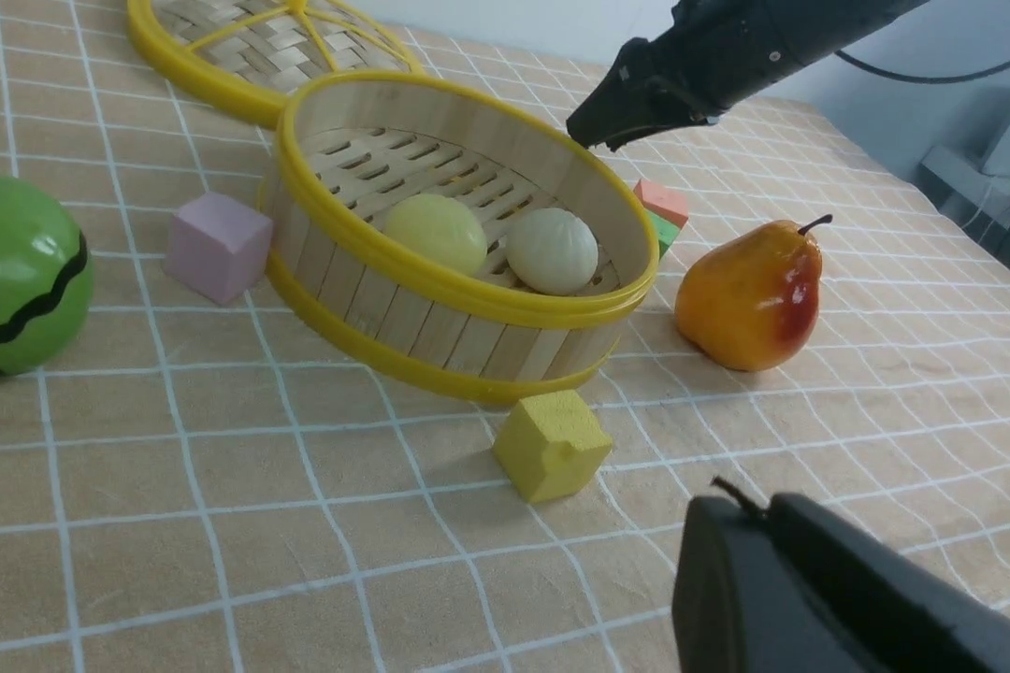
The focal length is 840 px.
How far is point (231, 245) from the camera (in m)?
0.384
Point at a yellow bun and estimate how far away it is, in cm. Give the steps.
Position in the image: (434, 233)
Edge pixels: (395, 204), (486, 254)
Size in the image = sqrt((486 - 395)**2 + (254 - 204)**2) = 104 px
Actual size ~ 5.3 cm
Distance = focal length * actual size / size in the image = 840 * 5.3 / 104 = 42.8 cm
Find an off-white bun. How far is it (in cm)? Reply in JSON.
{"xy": [553, 250], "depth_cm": 44.1}
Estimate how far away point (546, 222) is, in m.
0.448
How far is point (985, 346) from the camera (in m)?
0.702
